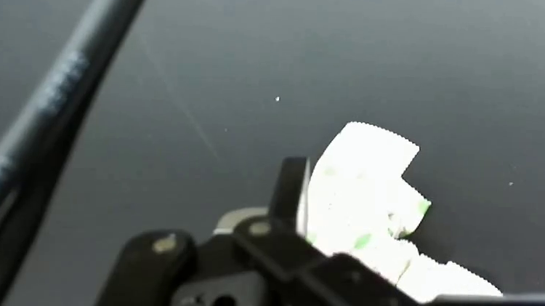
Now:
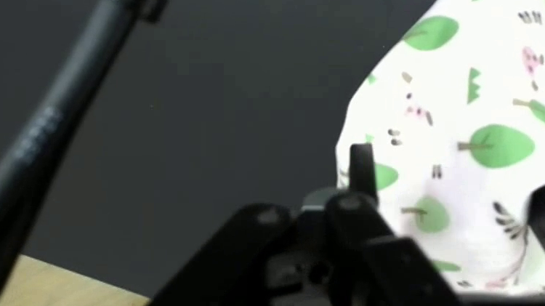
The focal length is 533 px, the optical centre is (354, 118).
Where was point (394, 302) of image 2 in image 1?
on the gripper
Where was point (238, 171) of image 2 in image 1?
out of view
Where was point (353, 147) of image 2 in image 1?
moved
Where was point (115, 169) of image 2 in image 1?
out of view
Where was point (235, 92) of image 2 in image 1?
out of view
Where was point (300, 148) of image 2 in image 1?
out of view
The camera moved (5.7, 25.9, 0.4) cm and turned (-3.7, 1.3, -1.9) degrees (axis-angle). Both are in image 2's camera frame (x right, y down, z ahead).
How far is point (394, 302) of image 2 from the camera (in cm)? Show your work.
Match in image 1: it moves with the camera, so can't triangulate
Depth by eye ~ 8.6 cm
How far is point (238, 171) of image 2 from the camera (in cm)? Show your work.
Match in image 1: out of view, so can't triangulate
Depth by eye ~ 50.3 cm
